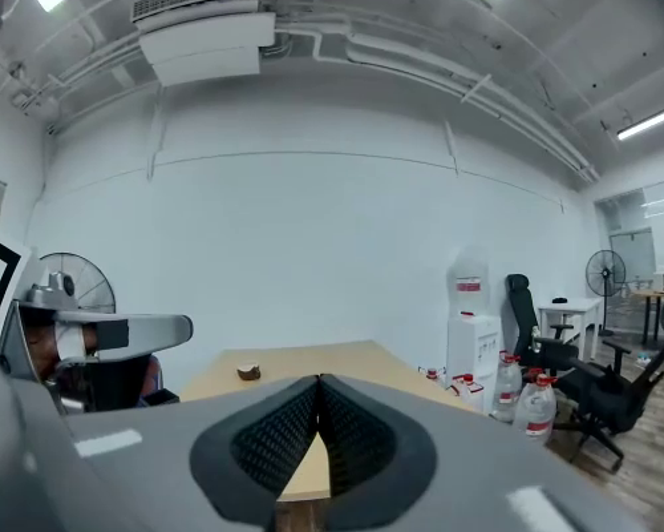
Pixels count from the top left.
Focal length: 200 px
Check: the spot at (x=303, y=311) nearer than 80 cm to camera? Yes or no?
no
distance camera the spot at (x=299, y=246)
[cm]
133.2 cm
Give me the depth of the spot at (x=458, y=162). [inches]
66.9 in
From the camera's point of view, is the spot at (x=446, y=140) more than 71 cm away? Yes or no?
yes
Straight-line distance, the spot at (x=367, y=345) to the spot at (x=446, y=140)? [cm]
207.2 cm
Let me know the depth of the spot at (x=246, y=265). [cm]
125.4 cm
